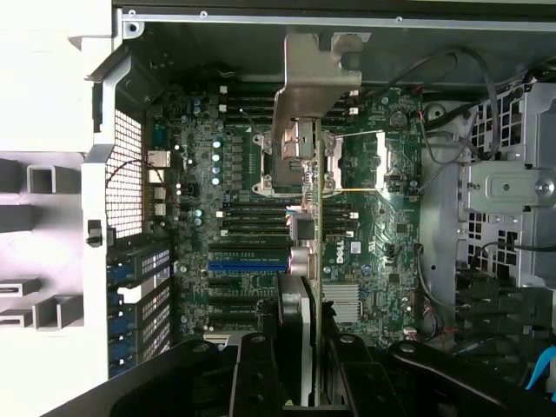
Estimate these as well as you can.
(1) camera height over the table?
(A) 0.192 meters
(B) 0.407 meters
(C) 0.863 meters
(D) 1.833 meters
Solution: (B)
